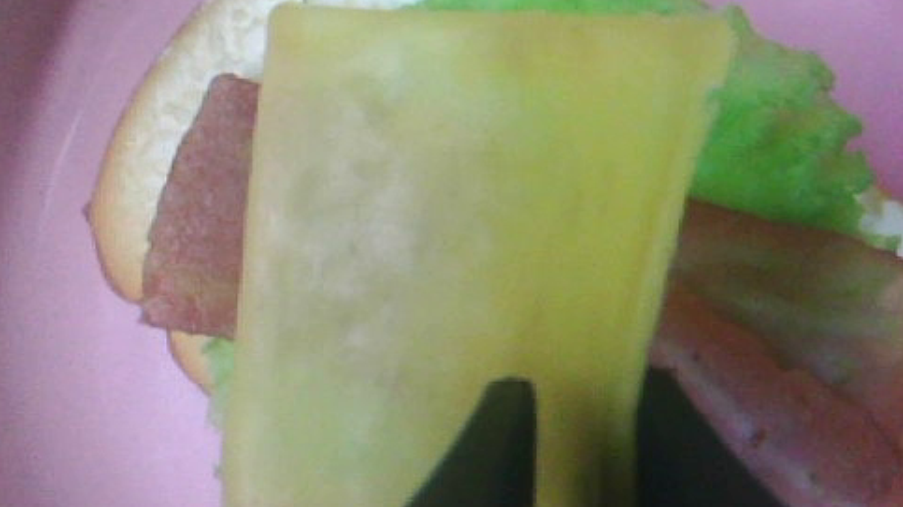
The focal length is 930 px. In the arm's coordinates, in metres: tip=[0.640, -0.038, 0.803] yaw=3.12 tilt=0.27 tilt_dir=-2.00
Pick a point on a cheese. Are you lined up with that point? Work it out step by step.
Cheese: at (451, 272)
Where the gripper would land: (563, 443)
Error right in the image ≈ -0.014 m
Error up in the image ≈ 0.021 m
Image right, in the arm's axes = (cos(yaw), sin(yaw)) = (cos(3.12), sin(3.12)) = (-1.000, 0.022)
Image up, in the arm's axes = (-sin(yaw), cos(yaw)) = (-0.022, -1.000)
Move = error right × image right + error up × image up = -0.014 × (-1.000, 0.022) + 0.021 × (-0.022, -1.000) = (0.014, -0.021) m
Target = tip + move = (0.640, -0.038) + (0.014, -0.021) = (0.654, -0.059) m
Length of the move = √(0.014² + (-0.021)²) = 0.025 m
Lined up (within 0.02 m)? 0.025 ≥ 0.02, so no
